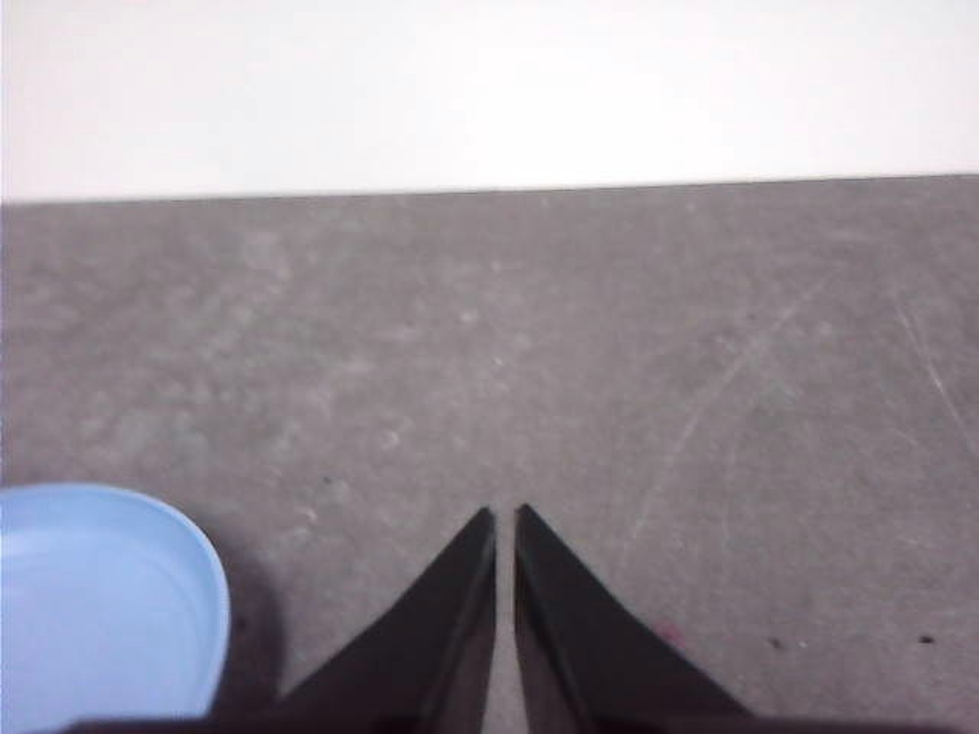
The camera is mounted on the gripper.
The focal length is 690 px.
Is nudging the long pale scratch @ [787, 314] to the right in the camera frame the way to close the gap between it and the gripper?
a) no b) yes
a)
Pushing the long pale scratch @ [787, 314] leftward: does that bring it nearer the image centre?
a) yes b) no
a)
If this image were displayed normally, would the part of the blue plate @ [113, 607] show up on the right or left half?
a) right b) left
b)
